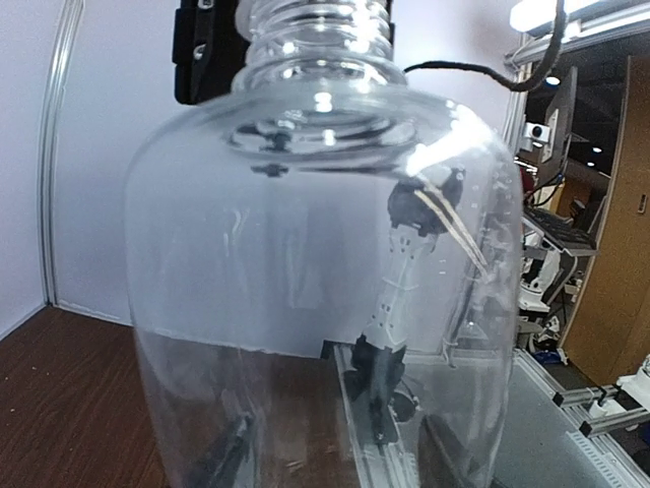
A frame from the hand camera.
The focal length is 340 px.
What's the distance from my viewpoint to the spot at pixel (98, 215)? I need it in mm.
Somewhere near 635 mm.
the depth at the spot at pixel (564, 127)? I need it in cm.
52.2 cm or so.
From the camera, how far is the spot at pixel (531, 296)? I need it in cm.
About 119.6 cm.
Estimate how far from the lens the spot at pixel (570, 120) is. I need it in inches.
19.4 in from the camera.
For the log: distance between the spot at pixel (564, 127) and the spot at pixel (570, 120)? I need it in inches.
Best guess: 1.2 in.
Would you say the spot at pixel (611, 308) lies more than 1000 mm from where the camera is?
Yes
